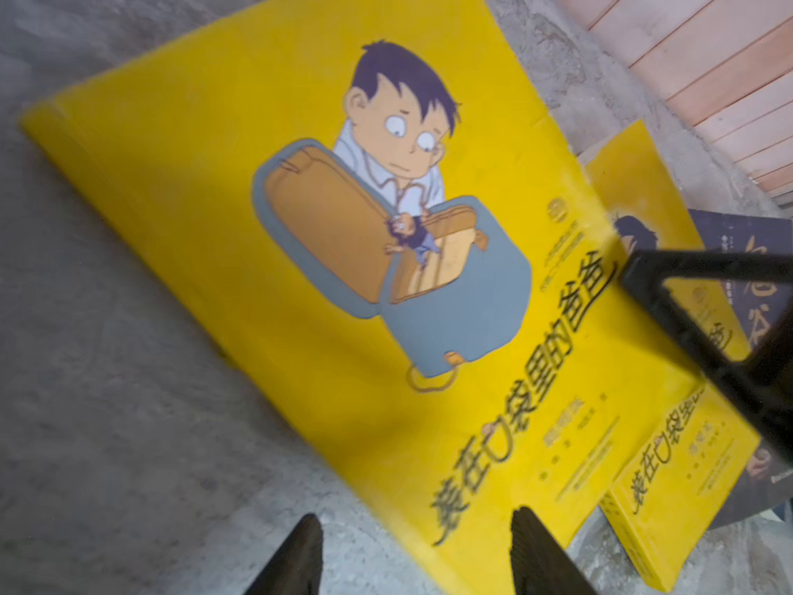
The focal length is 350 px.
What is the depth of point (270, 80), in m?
0.10
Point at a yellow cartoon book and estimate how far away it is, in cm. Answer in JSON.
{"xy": [343, 185], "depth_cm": 11.2}
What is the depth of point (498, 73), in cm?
13.5
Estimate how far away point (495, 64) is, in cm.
13.5
